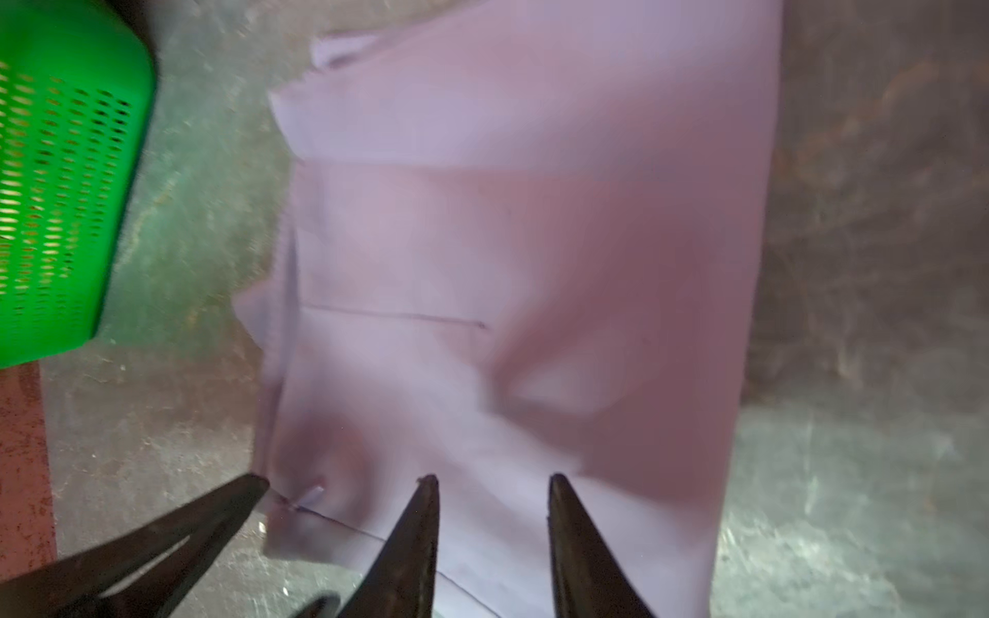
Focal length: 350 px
Query: where's the bright green perforated basket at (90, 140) from the tool tip, lateral vertical and depth
Tell me briefly.
Result: Roughly 306 mm left, 73 mm up and 221 mm forward.
